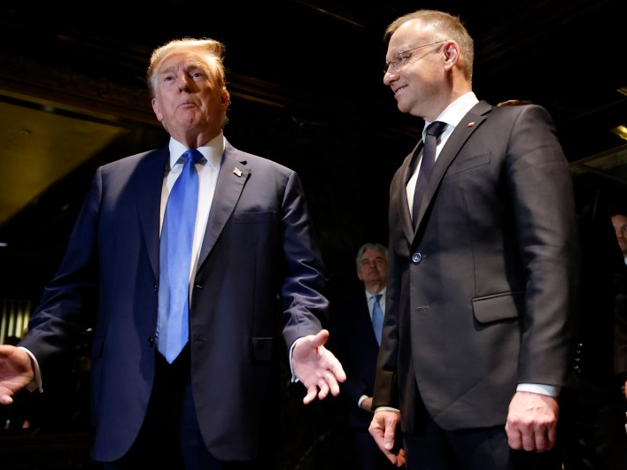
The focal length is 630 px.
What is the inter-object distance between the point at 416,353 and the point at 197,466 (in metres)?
0.57

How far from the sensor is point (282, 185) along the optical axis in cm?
183

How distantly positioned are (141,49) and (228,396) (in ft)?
9.98

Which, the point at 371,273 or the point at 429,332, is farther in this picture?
the point at 371,273

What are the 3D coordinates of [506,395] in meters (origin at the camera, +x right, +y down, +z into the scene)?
(0.41, 0.34, 1.32)

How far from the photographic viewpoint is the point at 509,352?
4.42 feet

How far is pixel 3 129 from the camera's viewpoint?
4110 mm

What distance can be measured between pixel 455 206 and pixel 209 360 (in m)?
0.70

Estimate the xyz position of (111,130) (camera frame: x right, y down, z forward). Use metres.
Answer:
(-1.30, -0.67, 4.06)

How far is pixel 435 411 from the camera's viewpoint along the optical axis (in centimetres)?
136

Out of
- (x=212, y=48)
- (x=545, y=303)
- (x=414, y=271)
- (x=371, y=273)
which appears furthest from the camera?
(x=371, y=273)

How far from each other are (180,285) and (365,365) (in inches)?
93.0

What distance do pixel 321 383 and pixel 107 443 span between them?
1.71 ft

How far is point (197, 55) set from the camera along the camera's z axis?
6.24 feet

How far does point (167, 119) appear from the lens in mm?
1878

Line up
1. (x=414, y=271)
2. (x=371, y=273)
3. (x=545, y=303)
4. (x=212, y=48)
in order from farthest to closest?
(x=371, y=273) → (x=212, y=48) → (x=414, y=271) → (x=545, y=303)

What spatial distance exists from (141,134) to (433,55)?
268cm

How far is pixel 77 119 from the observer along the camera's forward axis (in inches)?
156

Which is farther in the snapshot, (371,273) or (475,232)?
(371,273)

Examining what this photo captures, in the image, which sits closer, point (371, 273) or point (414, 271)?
point (414, 271)

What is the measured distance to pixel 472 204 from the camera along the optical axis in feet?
4.88

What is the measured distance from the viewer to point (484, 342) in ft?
4.45

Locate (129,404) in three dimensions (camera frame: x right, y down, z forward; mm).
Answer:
(-429, 396, 1471)
